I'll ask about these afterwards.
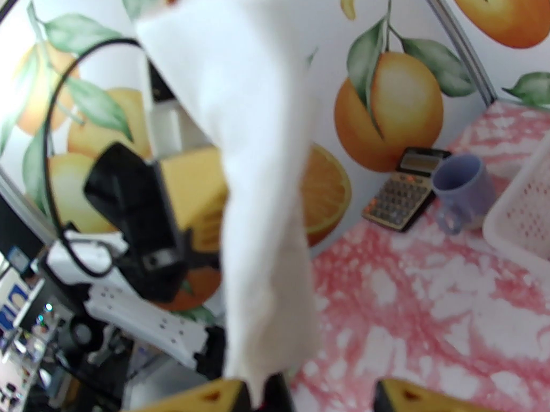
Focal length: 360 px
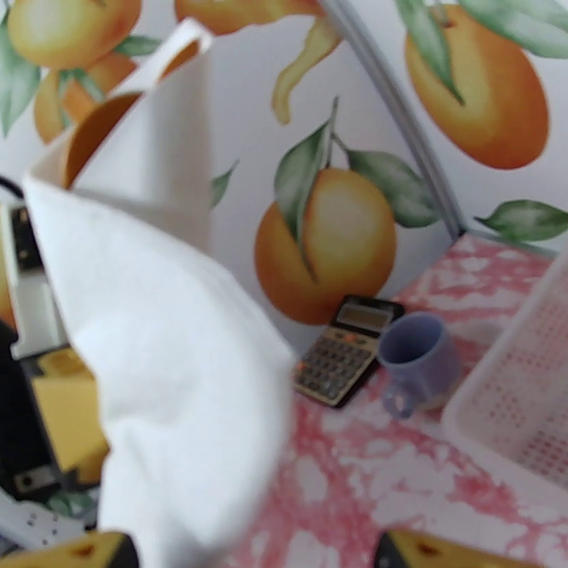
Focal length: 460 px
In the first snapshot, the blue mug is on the right.
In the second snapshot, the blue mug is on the right.
